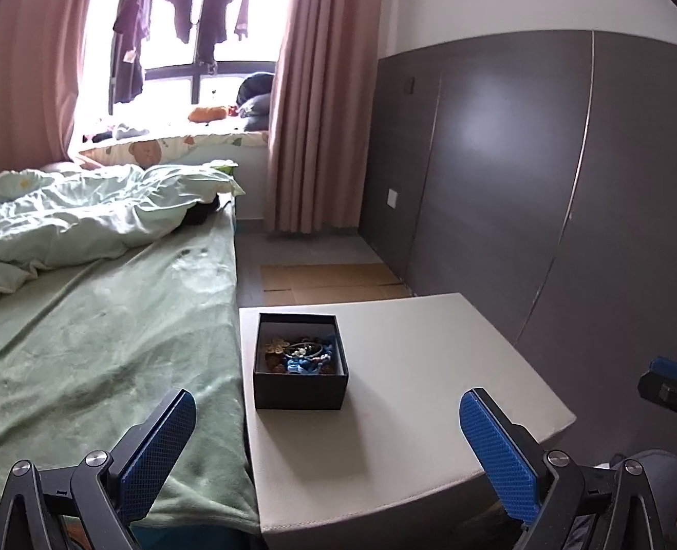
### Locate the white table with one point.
(405, 392)

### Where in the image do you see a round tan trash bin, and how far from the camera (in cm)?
I don't see a round tan trash bin.

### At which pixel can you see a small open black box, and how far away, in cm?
(300, 382), 31.8 centimetres

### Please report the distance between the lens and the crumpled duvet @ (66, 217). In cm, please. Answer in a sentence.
I'd estimate 57.6 centimetres.

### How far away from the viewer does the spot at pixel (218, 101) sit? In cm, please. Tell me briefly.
Close to 223.8 centimetres.

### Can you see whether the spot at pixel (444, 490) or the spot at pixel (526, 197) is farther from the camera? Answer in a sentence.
The spot at pixel (526, 197) sits farther back.

